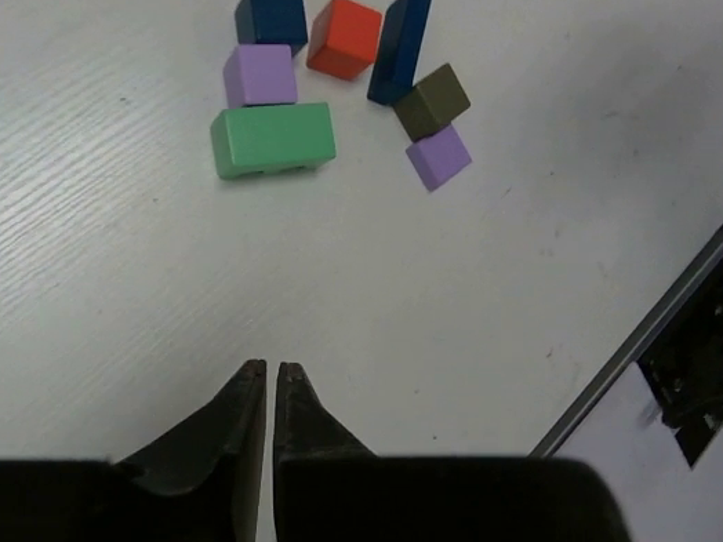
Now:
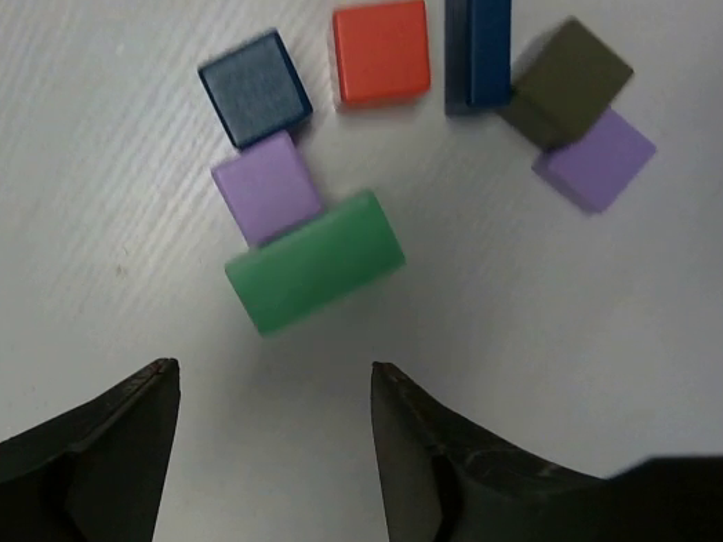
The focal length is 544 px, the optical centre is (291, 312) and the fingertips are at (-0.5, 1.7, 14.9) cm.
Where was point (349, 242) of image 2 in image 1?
[306, 127]
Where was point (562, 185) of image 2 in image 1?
[420, 162]
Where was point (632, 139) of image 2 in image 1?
[461, 149]
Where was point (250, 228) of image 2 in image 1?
[248, 91]
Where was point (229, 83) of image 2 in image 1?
out of view
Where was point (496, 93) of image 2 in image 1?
[405, 83]
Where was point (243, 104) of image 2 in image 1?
[272, 14]
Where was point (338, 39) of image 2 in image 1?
[333, 11]
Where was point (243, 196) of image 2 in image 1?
[252, 68]
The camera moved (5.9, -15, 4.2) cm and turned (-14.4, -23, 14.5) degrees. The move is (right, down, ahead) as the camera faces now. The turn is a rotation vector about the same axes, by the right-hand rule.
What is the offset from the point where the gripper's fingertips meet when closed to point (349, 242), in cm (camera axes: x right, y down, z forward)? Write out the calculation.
Match in image 1: (306, 127)
Lens distortion: small
Corrected for the turn = (306, 127) rotated by (14.4, 23, -14.5) degrees = (476, -98)
Disparity in y = -98 - 242 = -340 px
Pixels from centre = -98 - 312 = -410 px
Depth = (focal length × move down - pixels from centre × move ahead) / disparity = (544 × (-15) - (-410) × 4.2) / (-340) = (-8160 - (-1722)) / (-340) = -6438 / (-340) = 18.9 cm
Right of the camera = (x - centre x) × depth / focal length = (349 - 291) × 18.9 / 544 = 2.0 cm
Down from the camera = (y - centre y) × depth / focal length = (242 - 312) × 18.9 / 544 = -2.4 cm
Offset = (right, down, depth) - fingertips = (2.0, -2.4, 18.9) - (-0.5, 1.7, 14.9) = (2.5, -4.1, 4.0) cm
Between the fingers? no
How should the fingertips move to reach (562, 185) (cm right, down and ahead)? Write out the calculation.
Match in image 1: (420, 162)
Lens distortion: small
Corrected for the turn = (420, 162) rotated by (14.4, 23, -14.5) degrees = (646, -124)
Disparity in y = -124 - 185 = -309 px
Pixels from centre = -124 - 312 = -436 px
Depth = (focal length × move down - pixels from centre × move ahead) / disparity = (544 × (-15) - (-436) × 4.2) / (-309) = (-8160 - (-1831.2)) / (-309) = -6328.8 / (-309) = 20.5 cm
Right of the camera = (x - centre x) × depth / focal length = (562 - 291) × 20.5 / 544 = 10.2 cm
Down from the camera = (y - centre y) × depth / focal length = (185 - 312) × 20.5 / 544 = -4.8 cm
Offset = (right, down, depth) - fingertips = (10.2, -4.8, 20.5) - (-0.5, 1.7, 14.9) = (10.7, -6.5, 5.6) cm
Between the fingers? no
